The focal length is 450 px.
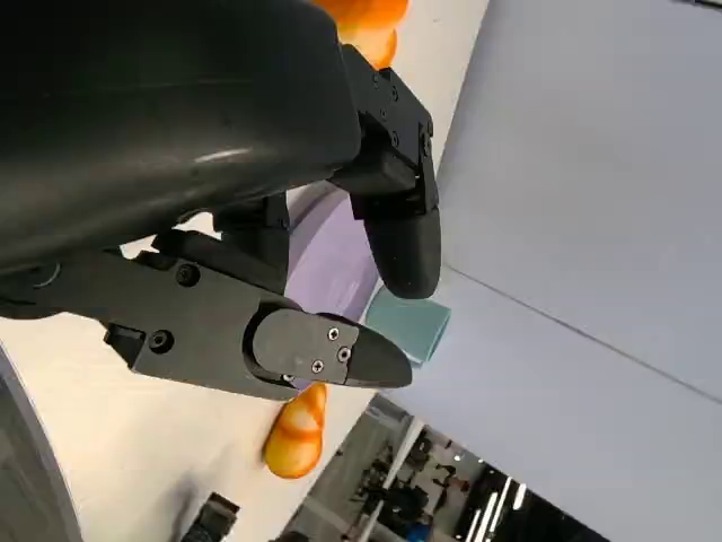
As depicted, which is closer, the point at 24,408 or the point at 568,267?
the point at 24,408

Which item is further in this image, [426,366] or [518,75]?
[426,366]

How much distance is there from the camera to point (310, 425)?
0.461 metres

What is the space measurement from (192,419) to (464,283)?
0.490 m

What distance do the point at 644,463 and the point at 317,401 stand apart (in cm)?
52.2

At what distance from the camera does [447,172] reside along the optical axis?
2.055 feet

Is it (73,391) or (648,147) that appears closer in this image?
(73,391)

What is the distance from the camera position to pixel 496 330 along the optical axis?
708 millimetres

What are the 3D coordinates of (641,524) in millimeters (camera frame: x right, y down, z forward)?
(445, 410, 712)

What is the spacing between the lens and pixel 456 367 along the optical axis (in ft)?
2.617

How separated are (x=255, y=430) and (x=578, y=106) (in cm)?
48.5

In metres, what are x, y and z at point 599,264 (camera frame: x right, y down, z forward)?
(0.295, -0.010, 0.561)

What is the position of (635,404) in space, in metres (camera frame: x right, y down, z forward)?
(0.378, 0.187, 0.620)

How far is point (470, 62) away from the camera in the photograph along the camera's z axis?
1.750 feet

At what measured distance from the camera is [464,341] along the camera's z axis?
2.491 ft

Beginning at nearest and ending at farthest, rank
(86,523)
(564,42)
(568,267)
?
(86,523)
(564,42)
(568,267)

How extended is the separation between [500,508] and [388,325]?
4375 millimetres

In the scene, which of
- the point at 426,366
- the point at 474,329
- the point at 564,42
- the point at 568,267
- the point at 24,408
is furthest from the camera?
the point at 426,366

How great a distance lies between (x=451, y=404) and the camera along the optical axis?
2.797 feet

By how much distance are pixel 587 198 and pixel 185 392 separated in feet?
1.591

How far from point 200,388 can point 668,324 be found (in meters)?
0.541

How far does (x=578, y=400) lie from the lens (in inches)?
26.53

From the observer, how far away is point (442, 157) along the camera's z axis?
0.619 metres
